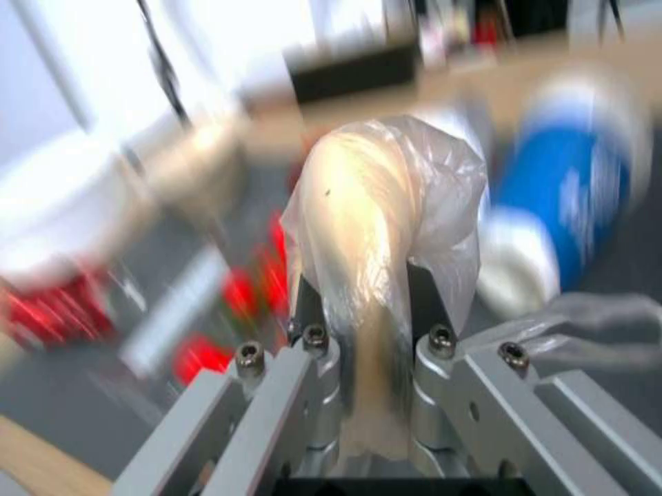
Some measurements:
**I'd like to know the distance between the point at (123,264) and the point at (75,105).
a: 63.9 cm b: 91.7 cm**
b

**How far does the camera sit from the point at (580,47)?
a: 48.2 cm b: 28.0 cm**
a

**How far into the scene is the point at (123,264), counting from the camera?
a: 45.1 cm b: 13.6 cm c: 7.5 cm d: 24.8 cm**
a

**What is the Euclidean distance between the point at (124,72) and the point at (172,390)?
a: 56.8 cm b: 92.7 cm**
b

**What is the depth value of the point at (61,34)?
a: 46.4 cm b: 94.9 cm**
b

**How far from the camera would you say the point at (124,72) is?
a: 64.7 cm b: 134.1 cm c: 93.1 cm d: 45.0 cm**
c

